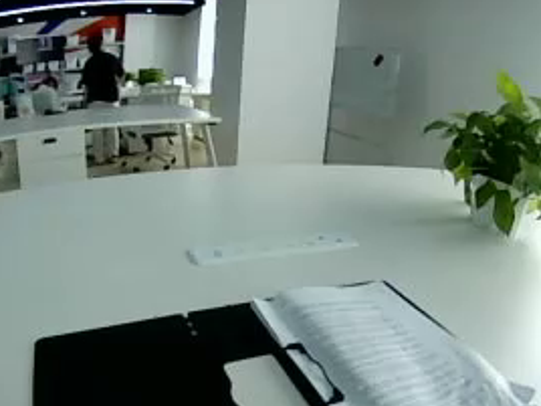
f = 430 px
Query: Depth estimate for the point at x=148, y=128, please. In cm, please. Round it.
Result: 404 cm.
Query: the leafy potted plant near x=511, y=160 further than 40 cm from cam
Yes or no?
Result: Yes.
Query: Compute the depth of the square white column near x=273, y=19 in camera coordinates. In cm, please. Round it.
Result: 285 cm.
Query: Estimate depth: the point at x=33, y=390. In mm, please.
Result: 343 mm.
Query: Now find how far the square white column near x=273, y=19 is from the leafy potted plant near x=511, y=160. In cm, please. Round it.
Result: 240 cm.
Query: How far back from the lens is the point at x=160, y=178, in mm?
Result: 1109 mm.
